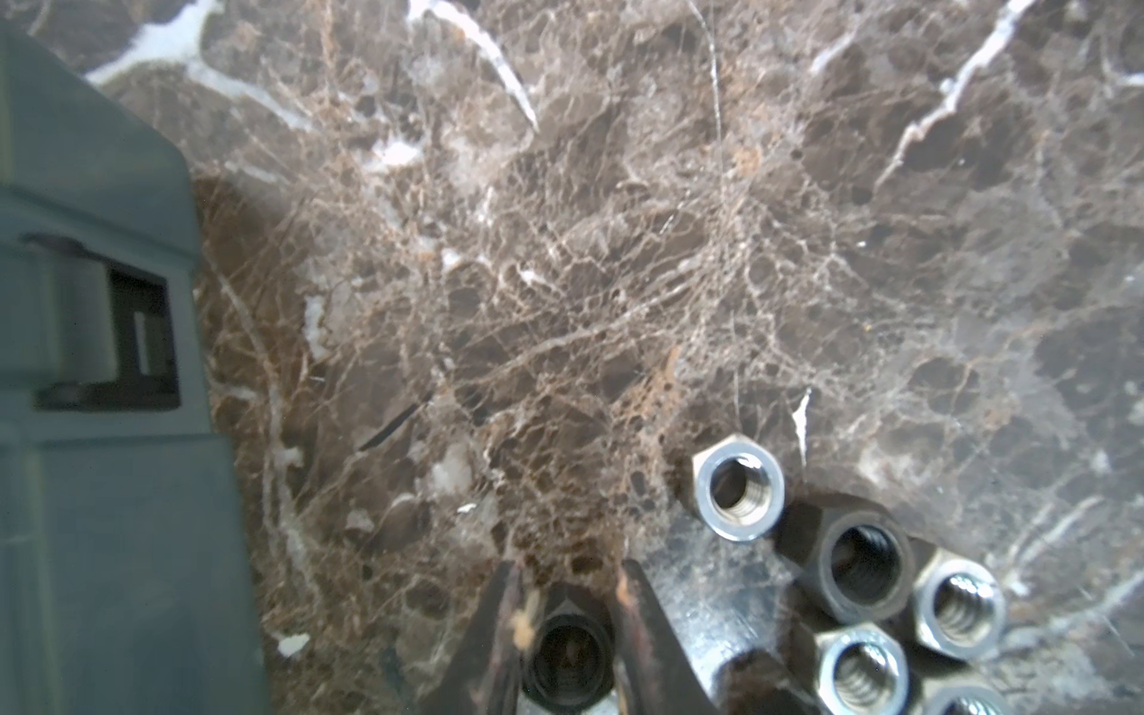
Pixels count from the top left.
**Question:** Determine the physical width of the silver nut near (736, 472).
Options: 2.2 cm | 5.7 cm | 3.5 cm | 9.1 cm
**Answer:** 2.2 cm

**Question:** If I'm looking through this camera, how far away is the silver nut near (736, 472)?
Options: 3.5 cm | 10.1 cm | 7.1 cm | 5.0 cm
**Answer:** 10.1 cm

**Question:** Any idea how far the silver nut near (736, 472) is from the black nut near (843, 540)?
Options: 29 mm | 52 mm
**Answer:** 29 mm

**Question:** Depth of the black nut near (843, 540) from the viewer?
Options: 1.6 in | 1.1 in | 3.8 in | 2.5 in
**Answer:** 3.8 in

